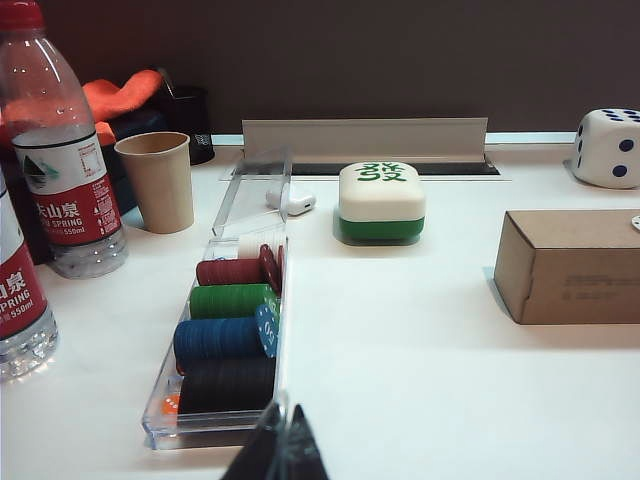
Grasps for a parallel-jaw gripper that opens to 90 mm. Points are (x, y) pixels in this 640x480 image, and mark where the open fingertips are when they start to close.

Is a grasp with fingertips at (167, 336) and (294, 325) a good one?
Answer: Yes

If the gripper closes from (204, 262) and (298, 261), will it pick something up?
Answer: No

